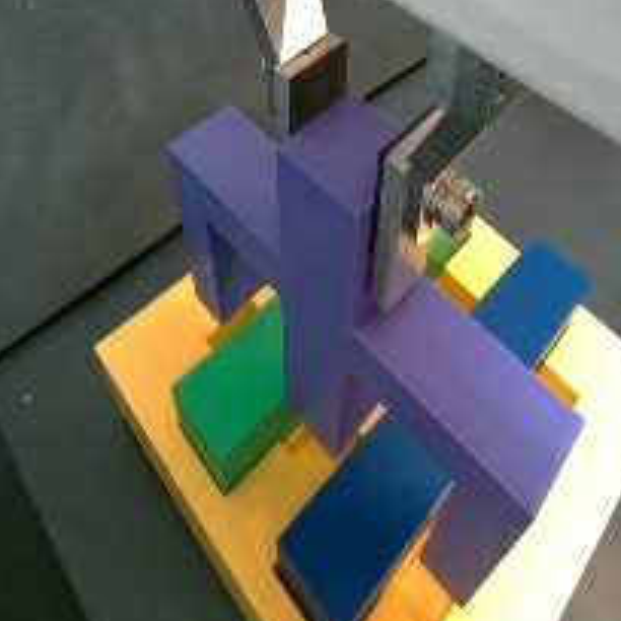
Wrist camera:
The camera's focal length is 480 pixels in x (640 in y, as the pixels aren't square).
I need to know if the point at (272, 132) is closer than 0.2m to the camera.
no
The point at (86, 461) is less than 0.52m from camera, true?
yes
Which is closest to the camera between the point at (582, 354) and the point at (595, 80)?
The point at (595, 80), by the look of it.
